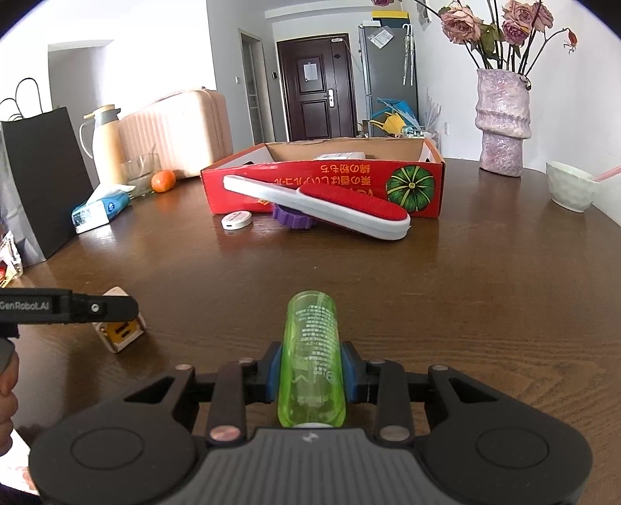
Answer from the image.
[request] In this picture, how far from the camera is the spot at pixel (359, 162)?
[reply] Approx. 30.6 cm
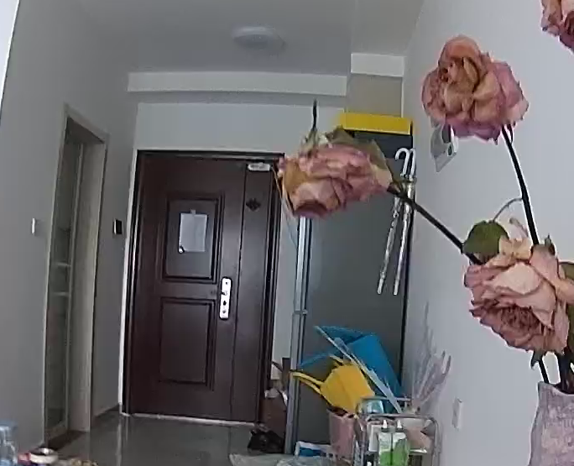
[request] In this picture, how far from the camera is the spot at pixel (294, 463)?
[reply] Approx. 262.9 cm
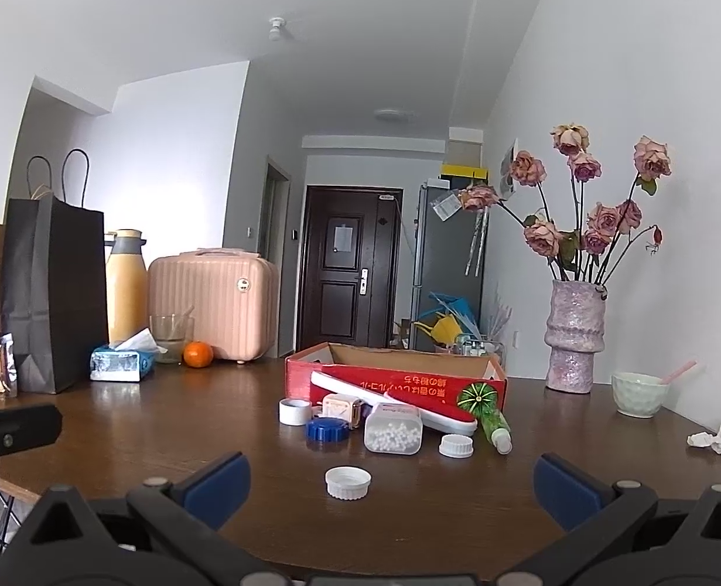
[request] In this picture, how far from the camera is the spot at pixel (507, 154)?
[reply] Approx. 270.1 cm
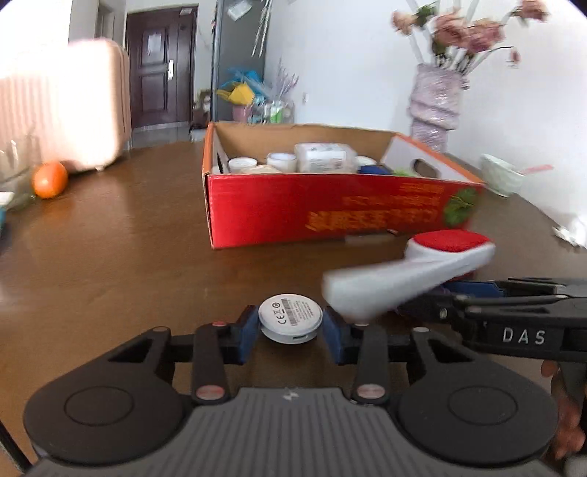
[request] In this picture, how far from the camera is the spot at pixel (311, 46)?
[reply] Approx. 148.7 cm
